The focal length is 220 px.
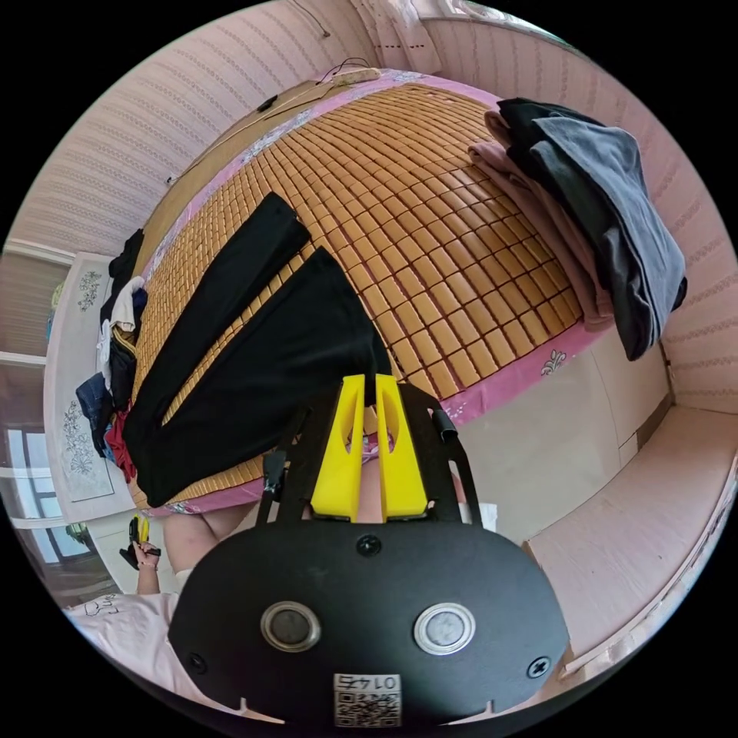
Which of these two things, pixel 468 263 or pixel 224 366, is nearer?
pixel 468 263

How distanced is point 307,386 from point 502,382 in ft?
0.732

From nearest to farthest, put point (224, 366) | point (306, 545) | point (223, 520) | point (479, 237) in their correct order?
point (306, 545)
point (479, 237)
point (224, 366)
point (223, 520)

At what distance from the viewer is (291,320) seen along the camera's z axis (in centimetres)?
26.5

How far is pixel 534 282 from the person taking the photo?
0.600 ft

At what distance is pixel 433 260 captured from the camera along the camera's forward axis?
21.9 cm

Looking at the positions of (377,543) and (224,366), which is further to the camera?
(224,366)

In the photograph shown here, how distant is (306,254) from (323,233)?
3.9 cm

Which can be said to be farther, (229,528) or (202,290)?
(229,528)

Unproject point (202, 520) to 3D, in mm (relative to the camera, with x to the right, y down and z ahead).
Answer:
(-490, 431, 442)

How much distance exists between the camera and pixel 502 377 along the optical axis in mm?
201

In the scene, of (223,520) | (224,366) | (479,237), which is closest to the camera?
(479,237)

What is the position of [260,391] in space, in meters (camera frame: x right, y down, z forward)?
(-0.144, 0.022, 0.271)

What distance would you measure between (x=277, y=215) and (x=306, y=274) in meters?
0.166

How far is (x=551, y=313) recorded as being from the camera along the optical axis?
175mm

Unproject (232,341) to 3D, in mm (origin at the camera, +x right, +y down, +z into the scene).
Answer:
(-208, -53, 295)

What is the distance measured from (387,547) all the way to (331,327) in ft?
0.767

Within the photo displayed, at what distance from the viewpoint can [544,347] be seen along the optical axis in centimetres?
18.2

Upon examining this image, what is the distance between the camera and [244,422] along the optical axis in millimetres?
279

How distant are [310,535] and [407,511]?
0.029 metres

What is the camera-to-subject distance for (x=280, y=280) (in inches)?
11.19

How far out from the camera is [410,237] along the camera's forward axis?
9.00 inches

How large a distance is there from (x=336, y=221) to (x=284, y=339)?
184 mm
